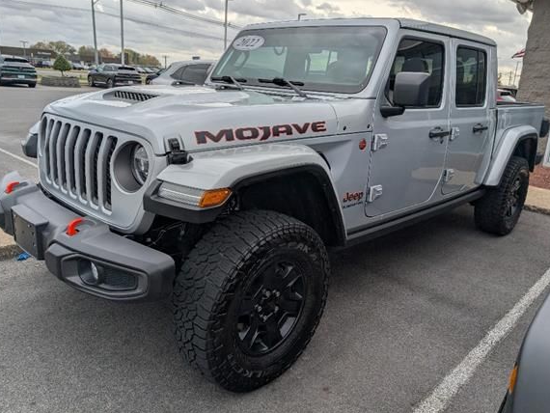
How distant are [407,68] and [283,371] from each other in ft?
7.35

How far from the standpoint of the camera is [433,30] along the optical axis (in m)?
3.72

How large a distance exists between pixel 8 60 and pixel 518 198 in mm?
26133

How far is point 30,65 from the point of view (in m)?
25.1

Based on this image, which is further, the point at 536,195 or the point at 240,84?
the point at 536,195

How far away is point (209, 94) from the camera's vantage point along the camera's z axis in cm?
307

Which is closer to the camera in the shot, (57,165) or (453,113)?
(57,165)

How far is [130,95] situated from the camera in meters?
2.94

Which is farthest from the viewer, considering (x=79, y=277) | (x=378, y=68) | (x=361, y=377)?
(x=378, y=68)

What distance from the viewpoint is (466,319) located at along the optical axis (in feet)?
11.2

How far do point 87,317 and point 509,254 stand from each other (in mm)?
3877

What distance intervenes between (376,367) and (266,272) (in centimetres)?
93

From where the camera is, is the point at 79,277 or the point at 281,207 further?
the point at 281,207

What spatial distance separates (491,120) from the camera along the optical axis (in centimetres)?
460

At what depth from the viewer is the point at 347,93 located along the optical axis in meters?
3.22

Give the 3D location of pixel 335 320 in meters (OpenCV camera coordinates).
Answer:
(0.41, 0.77, 3.27)

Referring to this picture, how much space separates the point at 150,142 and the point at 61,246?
2.09 ft

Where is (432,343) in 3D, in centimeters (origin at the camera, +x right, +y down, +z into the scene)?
(100, 87, 308)

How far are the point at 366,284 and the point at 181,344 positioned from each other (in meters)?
1.93

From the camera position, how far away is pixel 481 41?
4406mm

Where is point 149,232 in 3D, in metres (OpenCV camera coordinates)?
(-0.64, 0.13, 2.50)

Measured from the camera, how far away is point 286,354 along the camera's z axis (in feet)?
8.64

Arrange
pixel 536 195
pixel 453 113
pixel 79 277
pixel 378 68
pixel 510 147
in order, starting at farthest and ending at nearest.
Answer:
pixel 536 195, pixel 510 147, pixel 453 113, pixel 378 68, pixel 79 277
